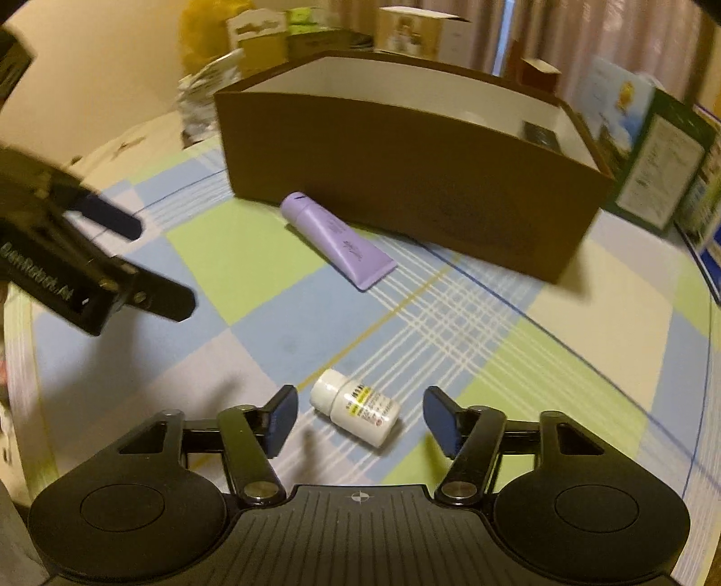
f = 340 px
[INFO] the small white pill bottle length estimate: 1.9 inches
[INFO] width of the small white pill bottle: 1.0 inches
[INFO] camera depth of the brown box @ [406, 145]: 8.9 inches
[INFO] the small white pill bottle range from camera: 6.7 inches
